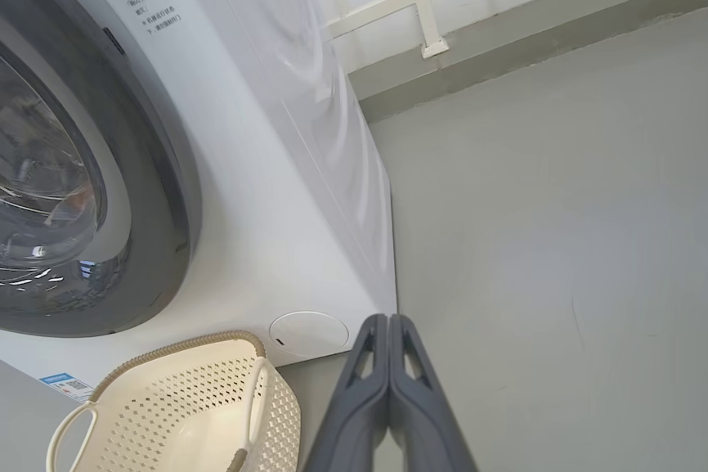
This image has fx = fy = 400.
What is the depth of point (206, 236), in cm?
40.8
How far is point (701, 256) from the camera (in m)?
0.456
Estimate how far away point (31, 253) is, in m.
0.444
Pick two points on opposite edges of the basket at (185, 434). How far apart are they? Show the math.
True size ≈ 30.6 cm
Edges: (53, 434), (298, 434)
Size in pixels = 298 - 53 = 245 px
